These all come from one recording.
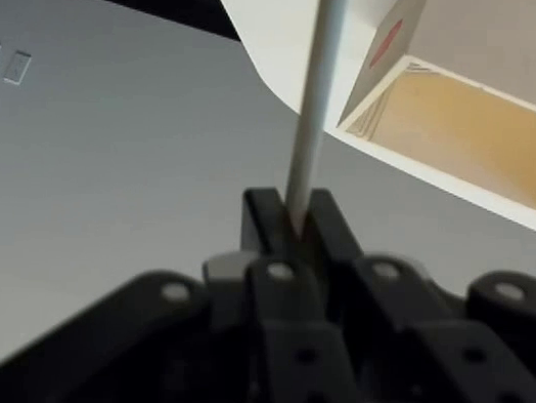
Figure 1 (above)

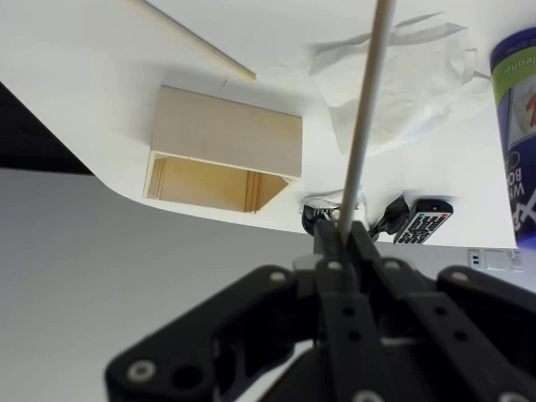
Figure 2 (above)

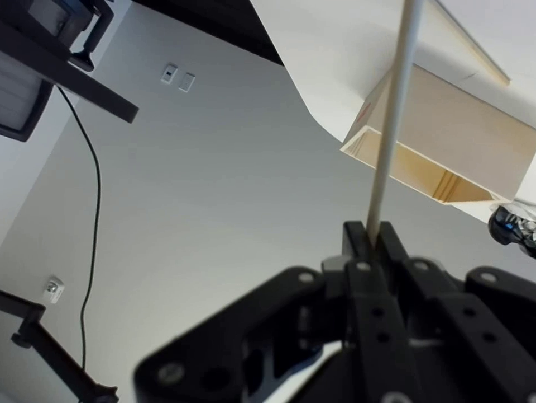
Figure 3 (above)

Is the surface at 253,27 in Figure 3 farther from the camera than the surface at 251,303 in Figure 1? Yes.
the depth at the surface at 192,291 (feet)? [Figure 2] 8.6 ft.
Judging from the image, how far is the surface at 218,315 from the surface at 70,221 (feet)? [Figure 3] 10.8 ft.
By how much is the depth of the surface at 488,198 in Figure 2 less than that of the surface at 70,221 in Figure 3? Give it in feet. 8.2 ft.
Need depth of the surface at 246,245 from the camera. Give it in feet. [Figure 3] 9.1 ft.
